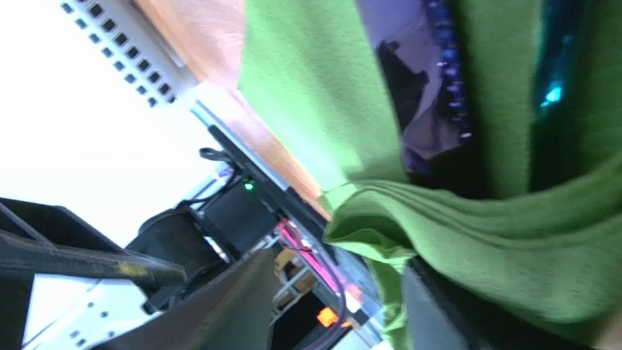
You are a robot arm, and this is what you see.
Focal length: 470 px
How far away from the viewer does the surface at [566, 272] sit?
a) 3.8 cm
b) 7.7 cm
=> b
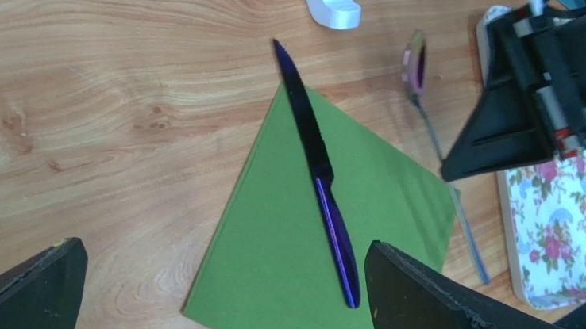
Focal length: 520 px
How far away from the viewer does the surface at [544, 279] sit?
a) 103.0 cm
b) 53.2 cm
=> b
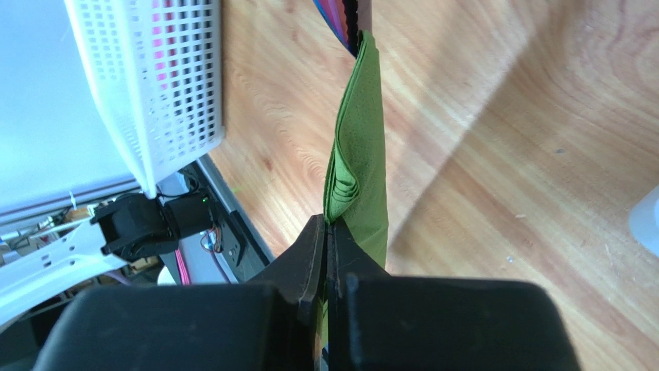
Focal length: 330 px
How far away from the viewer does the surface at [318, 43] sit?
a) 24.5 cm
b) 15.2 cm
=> a
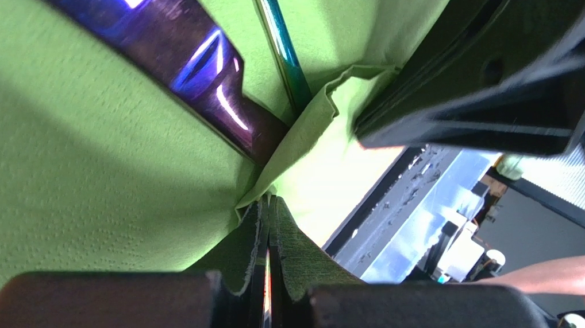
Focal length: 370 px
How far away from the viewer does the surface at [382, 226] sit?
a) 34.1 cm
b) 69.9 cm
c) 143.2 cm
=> a
